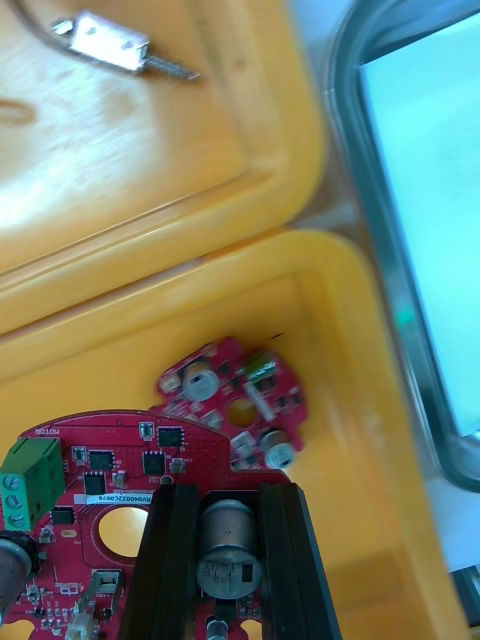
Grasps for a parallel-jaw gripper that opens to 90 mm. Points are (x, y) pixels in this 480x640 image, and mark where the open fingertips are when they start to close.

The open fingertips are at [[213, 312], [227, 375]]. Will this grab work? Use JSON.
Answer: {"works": false, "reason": "misses"}

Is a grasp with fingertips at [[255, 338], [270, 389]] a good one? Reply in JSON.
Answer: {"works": true}

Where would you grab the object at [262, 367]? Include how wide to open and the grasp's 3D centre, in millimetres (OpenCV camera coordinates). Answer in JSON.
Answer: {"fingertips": [[257, 396], [266, 334]], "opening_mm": 37, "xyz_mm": [17, 30, 213]}

